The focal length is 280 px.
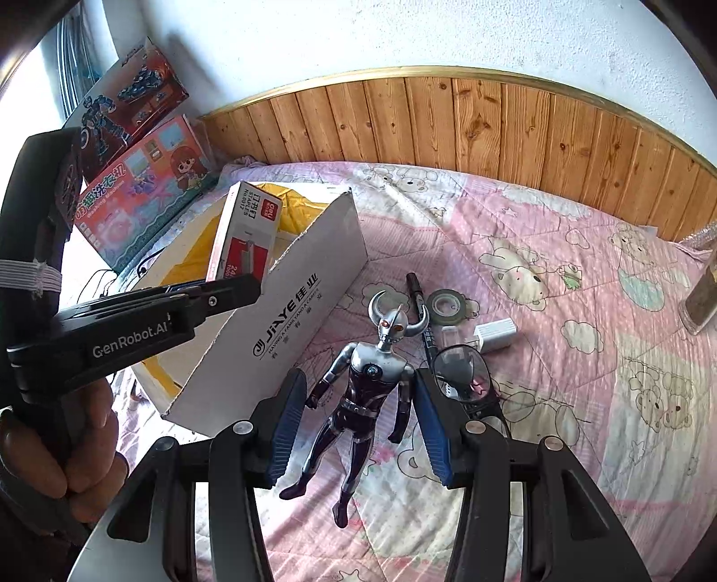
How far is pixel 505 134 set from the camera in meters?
0.39

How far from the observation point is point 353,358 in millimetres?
117

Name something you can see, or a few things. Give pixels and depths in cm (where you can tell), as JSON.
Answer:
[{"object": "marker", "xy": [419, 308]}, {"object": "bed", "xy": [582, 381], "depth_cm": 22.0}]

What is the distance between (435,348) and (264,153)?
2.424ft

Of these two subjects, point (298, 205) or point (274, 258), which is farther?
point (274, 258)

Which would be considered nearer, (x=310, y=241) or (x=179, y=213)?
(x=310, y=241)

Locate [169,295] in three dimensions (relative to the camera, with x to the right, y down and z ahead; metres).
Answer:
(-0.082, -0.004, 0.099)

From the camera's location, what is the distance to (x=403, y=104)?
1.425ft

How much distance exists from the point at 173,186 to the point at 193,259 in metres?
0.55

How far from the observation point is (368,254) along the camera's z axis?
1.306ft

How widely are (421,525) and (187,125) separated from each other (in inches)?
42.34

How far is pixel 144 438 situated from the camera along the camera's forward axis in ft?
0.89

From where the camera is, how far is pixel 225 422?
9.05 inches

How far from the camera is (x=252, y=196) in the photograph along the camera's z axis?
0.521ft

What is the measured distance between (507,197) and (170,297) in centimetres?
52.0

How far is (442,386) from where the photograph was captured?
24.7 cm

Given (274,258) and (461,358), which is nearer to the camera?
(461,358)

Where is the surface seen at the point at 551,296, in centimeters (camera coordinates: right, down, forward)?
(24.8, -0.9, 29.2)
